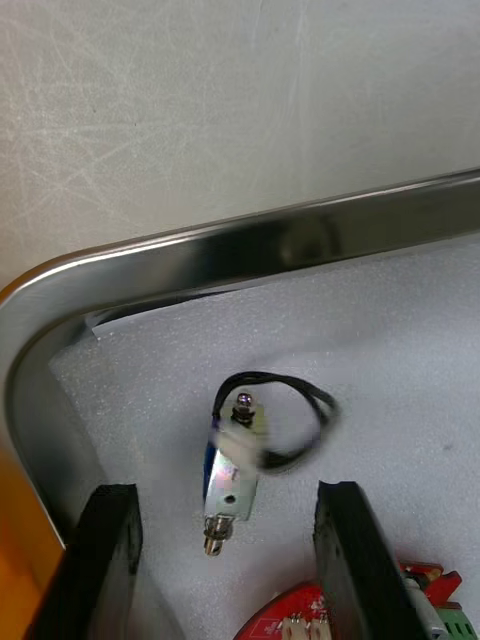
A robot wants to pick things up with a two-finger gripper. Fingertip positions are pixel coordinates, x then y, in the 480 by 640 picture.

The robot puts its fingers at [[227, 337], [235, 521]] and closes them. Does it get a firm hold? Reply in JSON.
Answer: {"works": false, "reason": "finger_hits_object"}

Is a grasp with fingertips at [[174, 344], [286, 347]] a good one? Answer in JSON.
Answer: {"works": false, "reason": "misses"}

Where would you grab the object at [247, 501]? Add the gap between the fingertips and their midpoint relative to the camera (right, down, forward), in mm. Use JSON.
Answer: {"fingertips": [[167, 469], [289, 476]], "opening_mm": 37, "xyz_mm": [0, 49, 119]}

